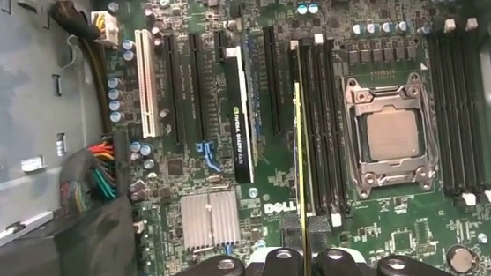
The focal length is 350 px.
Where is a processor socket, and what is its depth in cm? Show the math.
Pixel: (390, 143)
Endpoints: (386, 87), (394, 183)
Apparent size = √((394 - 386)² + (183 - 87)²) = 96 px
Real size ≈ 8.2 cm
Depth = focal length × real size / apparent size = 350 × 8.2 / 96 = 29.9 cm
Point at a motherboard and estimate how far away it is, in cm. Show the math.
Pixel: (210, 62)
Endpoints: (131, 151), (480, 109)
Apparent size = √((480 - 131)² + (151 - 109)²) = 352 px
Real size ≈ 29.9 cm
Depth = focal length × real size / apparent size = 350 × 29.9 / 352 = 29.7 cm
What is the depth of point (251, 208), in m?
0.291
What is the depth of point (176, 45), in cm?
28.9
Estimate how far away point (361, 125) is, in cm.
29.8
